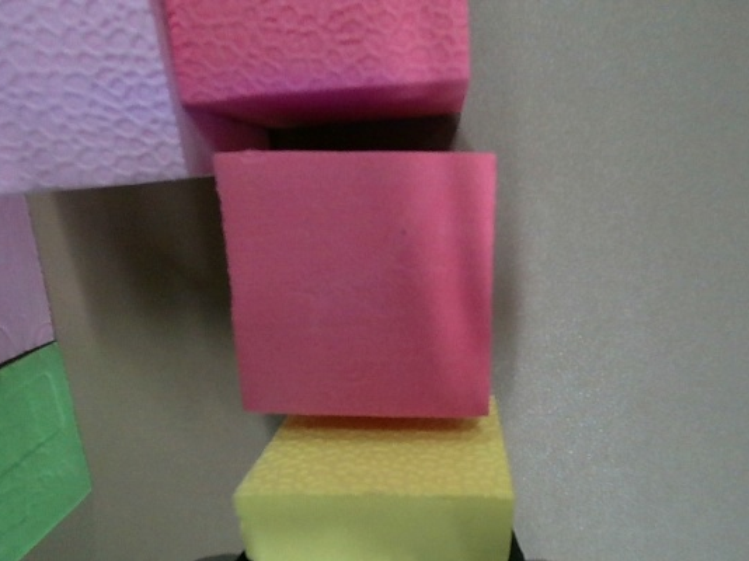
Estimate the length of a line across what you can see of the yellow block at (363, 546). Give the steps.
Actual size ≈ 5.9 cm
Edge pixels: (248, 557), (511, 532)
Size in the image = √((511 − 248)² + (557 − 532)²) = 264 px
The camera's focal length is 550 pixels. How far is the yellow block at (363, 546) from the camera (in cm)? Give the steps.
Distance = focal length × actual size / size in the image = 550 × 5.9 / 264 = 12.3 cm
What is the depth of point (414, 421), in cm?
14.7
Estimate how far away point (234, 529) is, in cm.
21.2
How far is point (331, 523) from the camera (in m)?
0.117
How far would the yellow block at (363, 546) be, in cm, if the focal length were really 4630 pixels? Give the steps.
Distance = focal length × actual size / size in the image = 4630 × 5.9 / 264 = 103.5 cm
